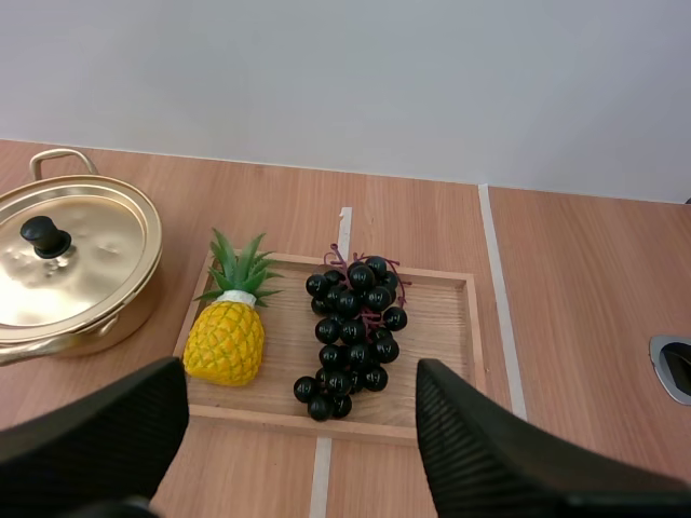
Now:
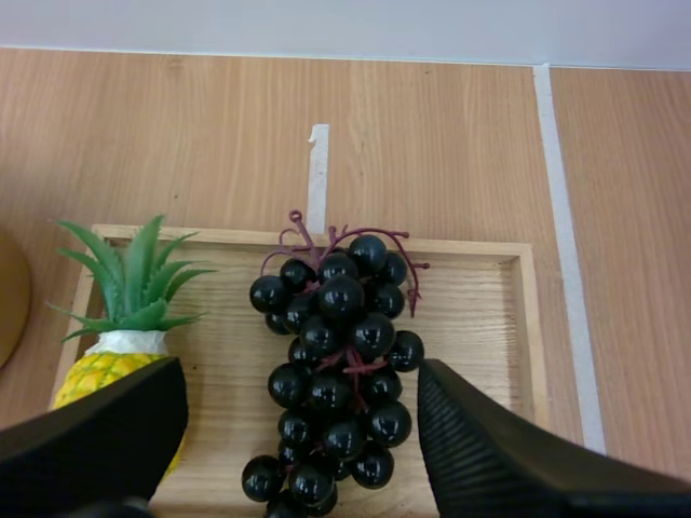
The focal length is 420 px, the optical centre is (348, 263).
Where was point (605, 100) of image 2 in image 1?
[522, 206]
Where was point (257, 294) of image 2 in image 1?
[310, 283]
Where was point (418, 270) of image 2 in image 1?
[404, 286]
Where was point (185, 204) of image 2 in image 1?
[260, 245]
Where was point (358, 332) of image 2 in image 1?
[370, 296]
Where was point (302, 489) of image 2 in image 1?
[333, 384]
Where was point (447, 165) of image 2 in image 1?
[424, 234]
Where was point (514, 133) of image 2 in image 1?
[466, 219]
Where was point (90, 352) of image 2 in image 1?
[216, 301]
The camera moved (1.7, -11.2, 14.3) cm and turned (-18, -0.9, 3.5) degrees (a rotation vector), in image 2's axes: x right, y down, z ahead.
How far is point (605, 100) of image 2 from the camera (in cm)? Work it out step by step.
Same point in image 1: (522, 206)
Lens distortion: small
With the camera's turn undone = (522, 206) rotated by (18, 0.9, -3.5) degrees = (540, 47)
Disparity in x = 540 - 605 = -65 px
Pixels from centre = 540 - 348 = 192 px
Depth = (focal length · move right - pixels from centre · move ahead) / disparity = (420 · 1.7 - 192 · 14.3) / (-65) = (714 - 2745.6) / (-65) = -2031.6 / (-65) = 31.3 cm
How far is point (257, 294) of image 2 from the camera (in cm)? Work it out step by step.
Same point in image 1: (310, 283)
Lens distortion: small
With the camera's turn undone = (310, 283) rotated by (18, 0.9, -3.5) degrees = (313, 151)
Disparity in y = 151 - 294 = -143 px
Pixels from centre = 151 - 263 = -112 px
Depth = (focal length · move down - pixels from centre · move ahead) / disparity = (420 · (-11.2) - (-112) · 14.3) / (-143) = (-4704 - (-1601.6)) / (-143) = -3102.4 / (-143) = 21.7 cm
